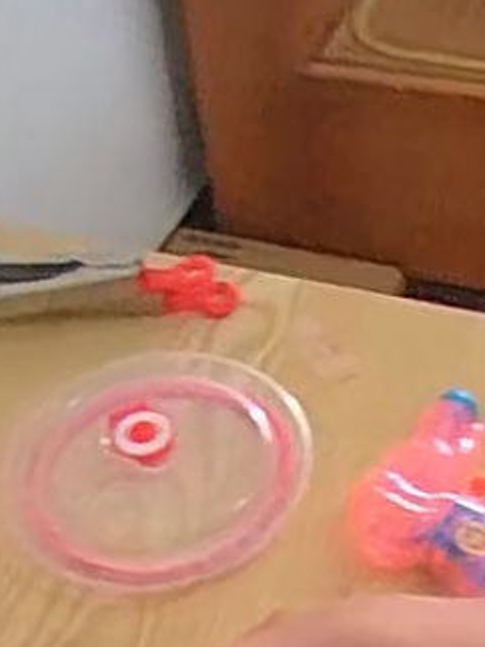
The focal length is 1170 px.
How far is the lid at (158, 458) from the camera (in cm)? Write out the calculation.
Edges: (6, 472), (309, 472)
Actual size ≈ 14.0 cm
Apparent size = 309 - 6 = 303 px
Distance = focal length * actual size / apparent size = 1170 * 14.0 / 303 = 54.1 cm
